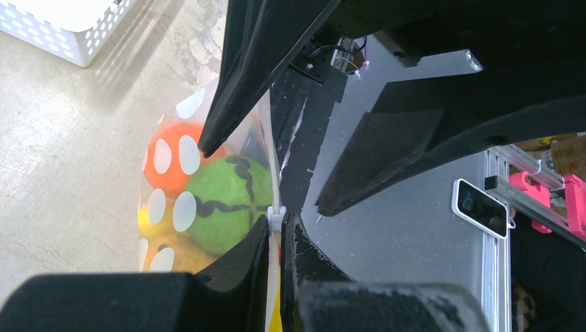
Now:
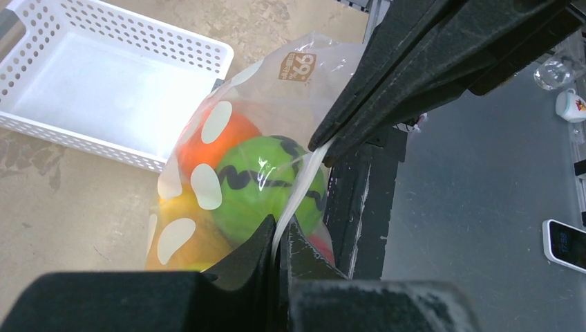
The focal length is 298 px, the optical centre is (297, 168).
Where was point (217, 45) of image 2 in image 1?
out of view
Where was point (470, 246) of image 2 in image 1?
[390, 192]
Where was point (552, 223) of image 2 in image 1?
[461, 182]
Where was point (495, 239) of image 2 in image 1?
[413, 189]
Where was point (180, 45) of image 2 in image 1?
out of view
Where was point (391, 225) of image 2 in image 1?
[319, 160]
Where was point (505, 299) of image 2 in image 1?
[414, 242]
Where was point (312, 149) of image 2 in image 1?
moved
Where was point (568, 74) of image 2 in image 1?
hidden
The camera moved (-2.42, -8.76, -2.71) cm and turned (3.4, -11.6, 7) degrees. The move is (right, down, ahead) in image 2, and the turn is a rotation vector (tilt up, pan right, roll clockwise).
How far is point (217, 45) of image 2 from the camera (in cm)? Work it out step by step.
In image 1: out of view, so can't triangulate
Estimated depth ≈ 44.8 cm
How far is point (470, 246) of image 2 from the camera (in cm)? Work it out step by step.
In image 1: (390, 192)
Lens distortion: small
With the camera's turn undone = (390, 192) rotated by (-3.4, 11.6, -7) degrees = (466, 196)
Disparity in y = 196 - 246 = -50 px
Pixels from centre = 196 - 168 = 28 px
Depth = (focal length * move down - pixels from centre * move ahead) / disparity = (298 * (-8.76) - 28 * (-2.71)) / (-50) = (-2610.48 - (-75.88)) / (-50) = -2534.6 / (-50) = 50.7 cm
